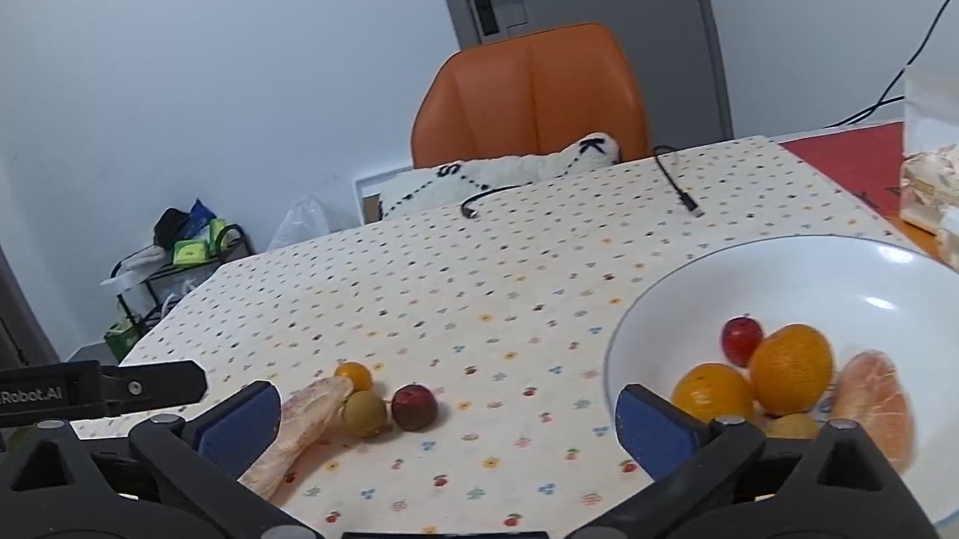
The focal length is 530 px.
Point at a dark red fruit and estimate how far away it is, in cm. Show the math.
Position in the image: (412, 405)
Edges: (391, 407), (437, 407)
Apparent size = 437 - 391 = 46 px
Physical size ≈ 2.5 cm
Distance from the camera = focal length × physical size / apparent size = 530 × 2.5 / 46 = 28.8 cm
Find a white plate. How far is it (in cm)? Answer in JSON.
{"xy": [865, 293], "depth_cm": 21.9}
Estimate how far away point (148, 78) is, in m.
1.755
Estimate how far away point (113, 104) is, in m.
1.804
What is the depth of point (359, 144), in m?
1.828
